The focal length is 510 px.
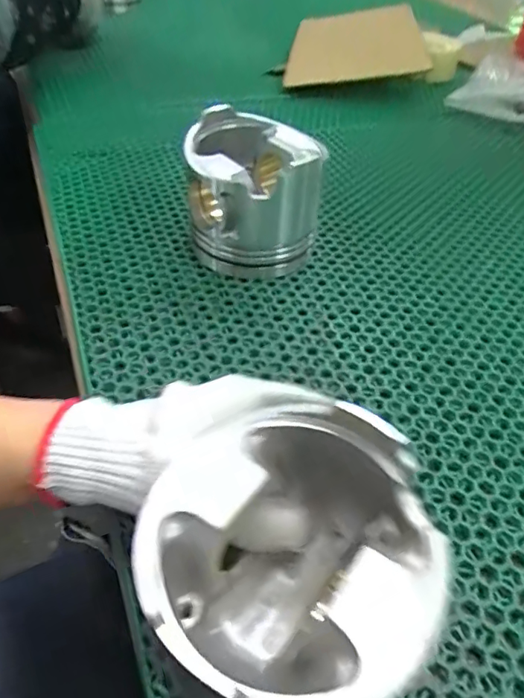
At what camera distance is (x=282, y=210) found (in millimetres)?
400

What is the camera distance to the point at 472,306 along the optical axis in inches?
16.75

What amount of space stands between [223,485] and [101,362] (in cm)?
18.5

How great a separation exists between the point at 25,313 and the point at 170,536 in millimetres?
1018

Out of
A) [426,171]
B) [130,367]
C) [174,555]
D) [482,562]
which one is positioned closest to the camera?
[174,555]

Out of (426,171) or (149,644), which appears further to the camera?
(426,171)

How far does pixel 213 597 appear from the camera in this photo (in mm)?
219

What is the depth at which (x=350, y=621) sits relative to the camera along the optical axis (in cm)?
17.4

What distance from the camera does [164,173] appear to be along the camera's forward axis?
614mm

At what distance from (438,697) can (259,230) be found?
1.058ft

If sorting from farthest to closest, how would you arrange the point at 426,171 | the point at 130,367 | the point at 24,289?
the point at 24,289 → the point at 426,171 → the point at 130,367

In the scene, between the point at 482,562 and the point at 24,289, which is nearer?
the point at 482,562

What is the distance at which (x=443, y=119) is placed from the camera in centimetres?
69.8

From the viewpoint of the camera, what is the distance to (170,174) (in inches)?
24.50

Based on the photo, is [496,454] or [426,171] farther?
[426,171]

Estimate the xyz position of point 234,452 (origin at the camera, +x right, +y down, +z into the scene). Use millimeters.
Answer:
(-11, 44, 214)

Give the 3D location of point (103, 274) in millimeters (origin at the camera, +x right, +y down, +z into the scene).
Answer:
(-134, -62, 430)

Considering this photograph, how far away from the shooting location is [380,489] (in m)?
0.250

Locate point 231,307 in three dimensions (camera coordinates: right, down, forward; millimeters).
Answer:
(-24, -33, 409)

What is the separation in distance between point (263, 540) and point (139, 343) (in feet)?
0.665

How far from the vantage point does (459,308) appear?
42.2 centimetres

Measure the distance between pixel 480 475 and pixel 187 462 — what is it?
19.5cm

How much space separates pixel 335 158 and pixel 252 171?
0.233 metres
